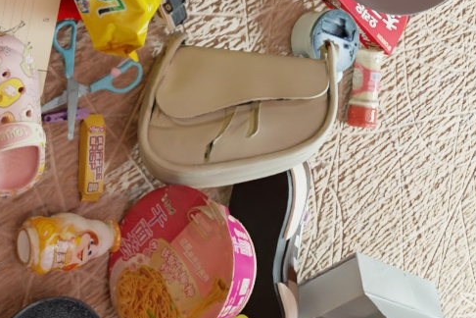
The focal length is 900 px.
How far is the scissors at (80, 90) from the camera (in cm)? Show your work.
Opposite edges: (124, 59), (71, 139)
Real size across the view: about 10.5 cm
Size in pixels = sqrt((124 - 71)^2 + (139 - 59)^2) = 96 px
Depth = focal length * real size / size in pixels = 900 * 10.5 / 96 = 98.4 cm
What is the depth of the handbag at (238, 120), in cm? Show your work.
Opposite edges: (139, 110), (337, 110)
Real size across the view: about 22.3 cm
Size in pixels = 337 - 139 = 198 px
Depth = focal length * real size / size in pixels = 900 * 22.3 / 198 = 101.4 cm
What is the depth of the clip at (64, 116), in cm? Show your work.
Opposite edges: (41, 116), (89, 112)
Real size across the view: about 5.2 cm
Size in pixels = sqrt((89 - 41)^2 + (116 - 112)^2) = 48 px
Depth = focal length * real size / size in pixels = 900 * 5.2 / 48 = 97.5 cm
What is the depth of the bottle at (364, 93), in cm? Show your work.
Opposite edges: (370, 48), (360, 127)
Real size across the view: about 11.0 cm
Size in pixels = sqrt((370 - 360)^2 + (127 - 48)^2) = 80 px
Depth = focal length * real size / size in pixels = 900 * 11.0 / 80 = 123.8 cm
